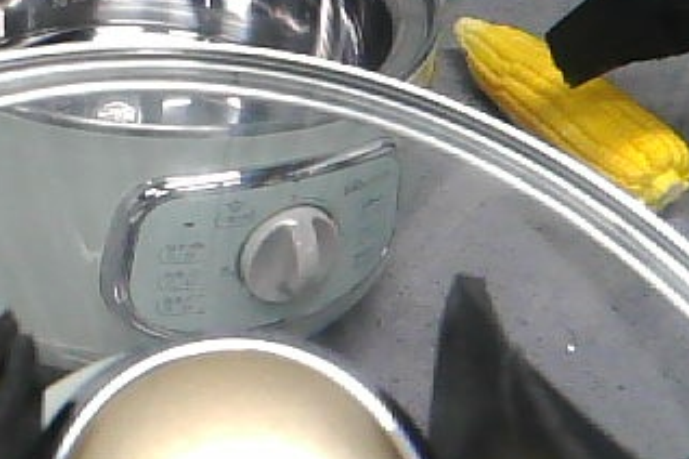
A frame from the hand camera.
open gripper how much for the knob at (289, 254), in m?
0.039 meters

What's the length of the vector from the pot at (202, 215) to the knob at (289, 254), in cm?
3.6 centimeters

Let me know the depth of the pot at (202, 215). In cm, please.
35.4 centimeters

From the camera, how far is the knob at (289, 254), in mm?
369 millimeters

